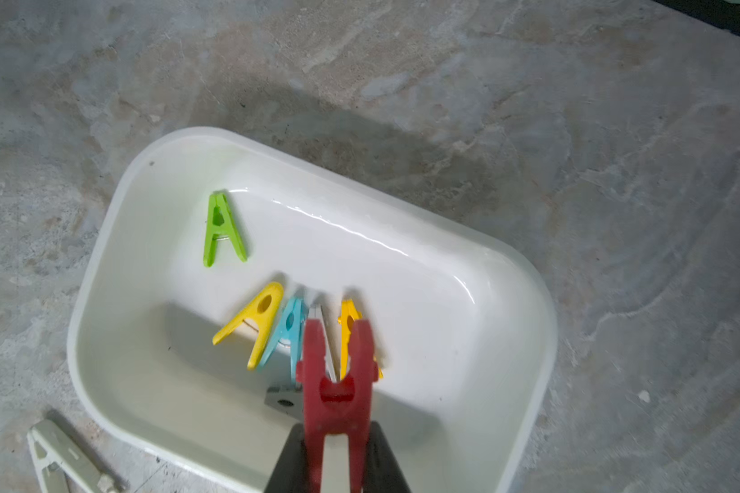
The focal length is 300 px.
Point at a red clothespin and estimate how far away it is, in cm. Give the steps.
Pixel: (335, 401)
Endpoints: (304, 410), (370, 410)
Apparent span = 370 - 304 = 66 px
True span ≈ 1.7 cm
Distance = focal length · true span / apparent span = 300 · 1.7 / 66 = 7.7 cm
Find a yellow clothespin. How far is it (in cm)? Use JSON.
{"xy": [260, 310], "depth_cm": 21.2}
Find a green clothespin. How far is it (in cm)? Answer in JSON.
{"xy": [221, 223], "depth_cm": 21.9}
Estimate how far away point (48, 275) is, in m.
0.221
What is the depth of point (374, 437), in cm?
8.4
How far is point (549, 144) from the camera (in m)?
0.223
